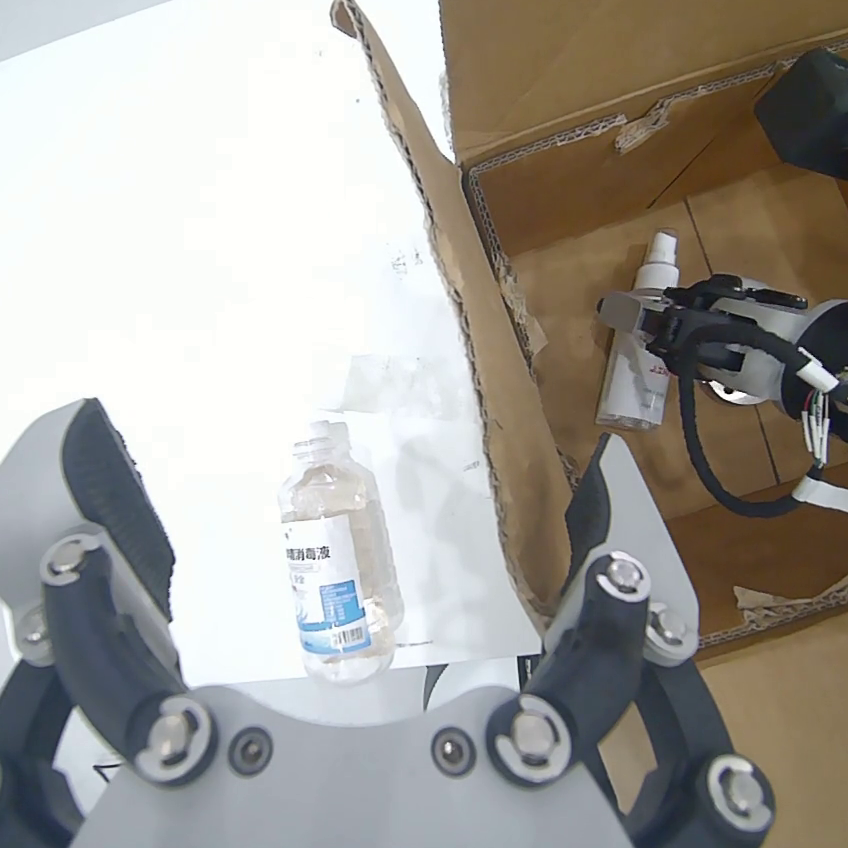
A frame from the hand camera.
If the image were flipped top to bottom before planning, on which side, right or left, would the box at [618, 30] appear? right
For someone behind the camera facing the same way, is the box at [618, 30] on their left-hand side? no
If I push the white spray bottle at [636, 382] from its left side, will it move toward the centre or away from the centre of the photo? away from the centre
